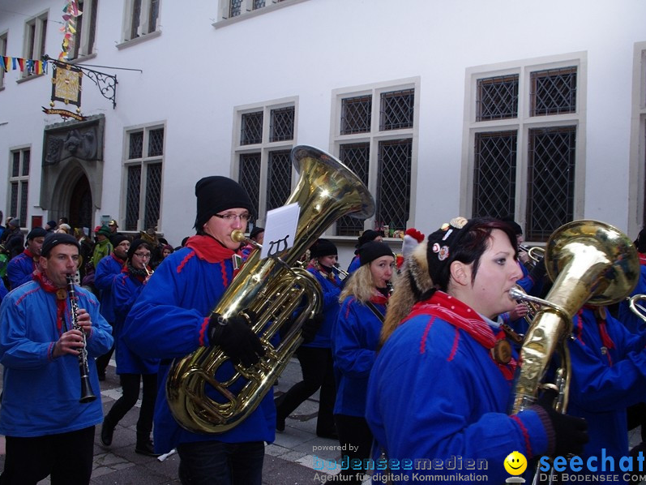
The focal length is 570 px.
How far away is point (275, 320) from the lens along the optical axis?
9.32 ft

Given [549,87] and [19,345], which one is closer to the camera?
[19,345]

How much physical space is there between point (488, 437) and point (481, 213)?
7314 mm

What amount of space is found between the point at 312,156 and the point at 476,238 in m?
1.57

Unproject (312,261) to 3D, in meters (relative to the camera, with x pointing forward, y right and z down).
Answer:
(6.27, -0.12, 0.21)

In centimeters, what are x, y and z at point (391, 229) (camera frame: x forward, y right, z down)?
(942, 113, -21)

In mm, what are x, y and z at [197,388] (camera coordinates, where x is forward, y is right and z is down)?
(2610, -574, 669)

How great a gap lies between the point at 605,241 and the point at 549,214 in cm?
572

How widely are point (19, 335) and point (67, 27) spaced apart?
550 inches

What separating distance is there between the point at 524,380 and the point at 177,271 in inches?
65.8

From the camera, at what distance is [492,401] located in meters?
1.68

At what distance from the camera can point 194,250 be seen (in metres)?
2.80

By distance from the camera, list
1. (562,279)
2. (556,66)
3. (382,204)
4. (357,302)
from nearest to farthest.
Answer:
(562,279) → (357,302) → (556,66) → (382,204)

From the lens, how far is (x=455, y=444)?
4.87 ft

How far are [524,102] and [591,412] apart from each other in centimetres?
628

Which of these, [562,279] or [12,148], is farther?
[12,148]

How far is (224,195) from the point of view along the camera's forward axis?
2.80 m

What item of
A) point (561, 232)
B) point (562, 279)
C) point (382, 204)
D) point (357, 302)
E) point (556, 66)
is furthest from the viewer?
point (382, 204)

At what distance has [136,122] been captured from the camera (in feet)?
45.7

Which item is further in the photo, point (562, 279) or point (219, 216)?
point (219, 216)

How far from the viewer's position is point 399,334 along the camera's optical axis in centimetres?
174

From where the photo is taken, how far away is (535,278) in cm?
486

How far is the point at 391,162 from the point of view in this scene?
31.5ft
